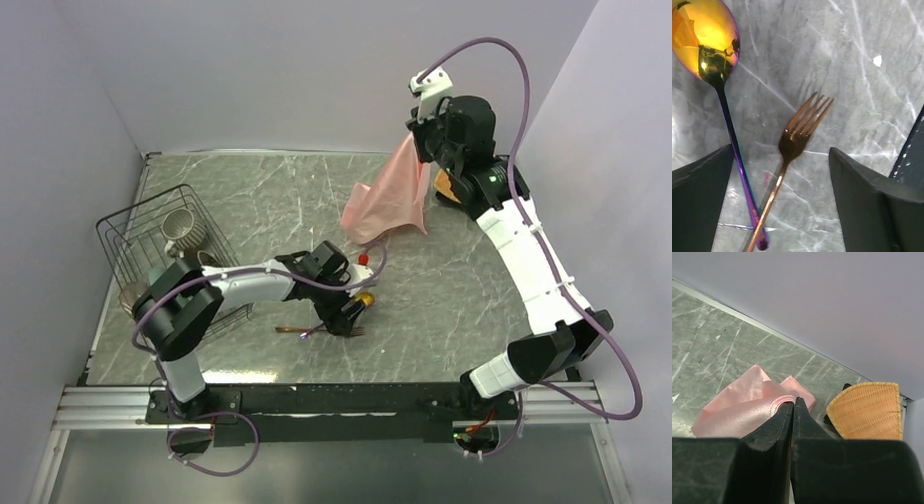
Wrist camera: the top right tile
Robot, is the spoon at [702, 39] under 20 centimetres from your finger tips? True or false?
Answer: True.
